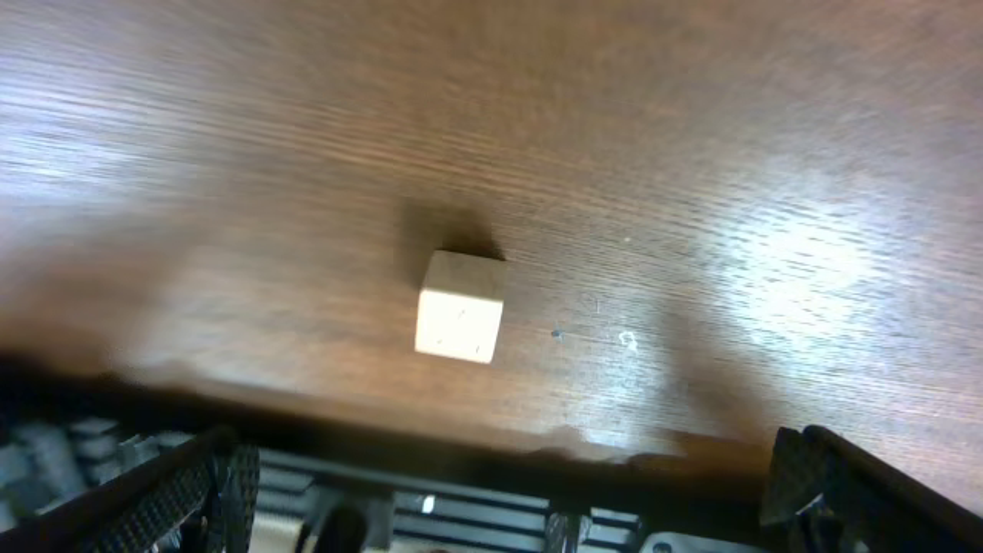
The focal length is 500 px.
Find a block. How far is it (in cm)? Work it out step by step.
Location: (463, 294)
Edge pixels: (452, 357), (469, 256)
Span in pixels = sqrt((469 - 452)**2 + (357 - 256)**2) = 102 px
Physical span ~ 4.0 cm
Depth = focal length * physical span / span in pixels = 500 * 4.0 / 102 = 19.6 cm
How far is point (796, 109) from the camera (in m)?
0.165
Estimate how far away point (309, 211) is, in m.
0.200
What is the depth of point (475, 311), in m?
0.182
